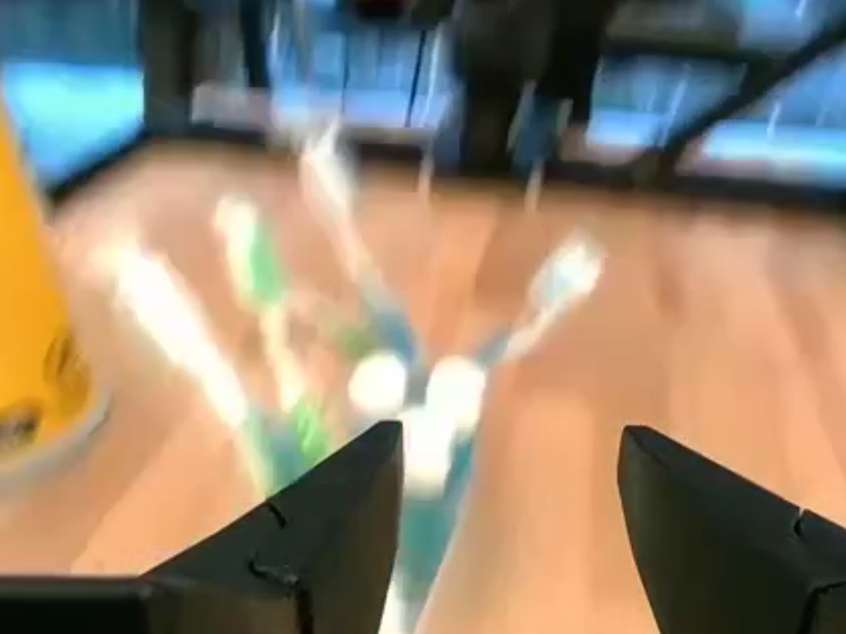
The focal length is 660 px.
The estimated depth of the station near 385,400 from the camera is 26.7 cm.
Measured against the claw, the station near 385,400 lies left.
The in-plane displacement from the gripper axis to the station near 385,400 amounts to 3.7 cm to the left and 6.0 cm down.
